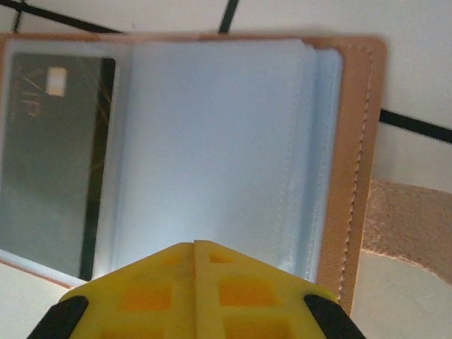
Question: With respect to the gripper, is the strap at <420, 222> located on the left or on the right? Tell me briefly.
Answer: right

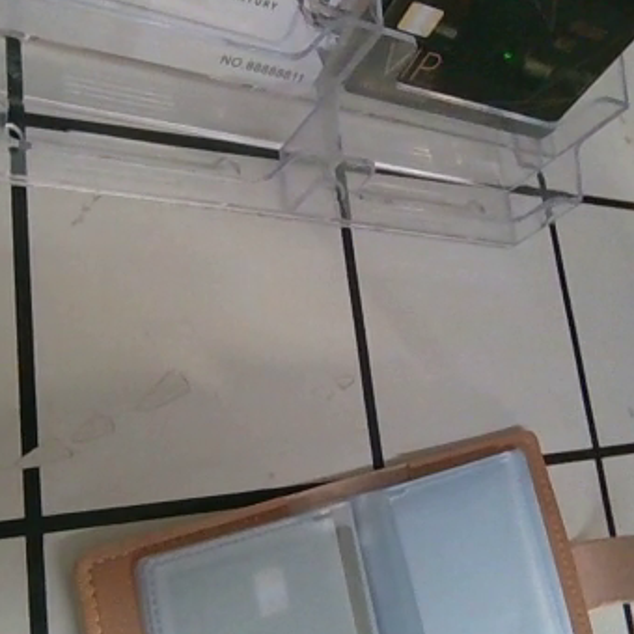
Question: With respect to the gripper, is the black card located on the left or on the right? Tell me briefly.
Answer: right

